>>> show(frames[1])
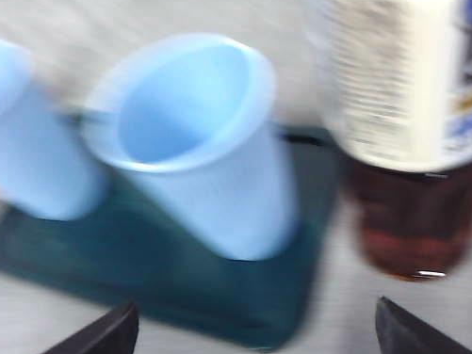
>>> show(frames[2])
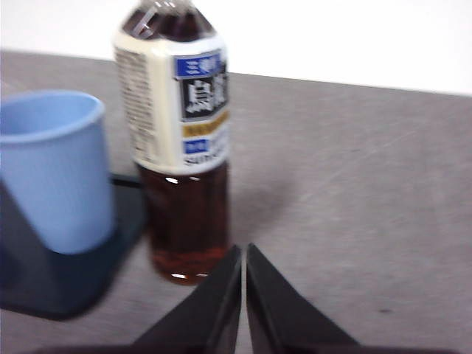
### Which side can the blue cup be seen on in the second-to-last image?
left

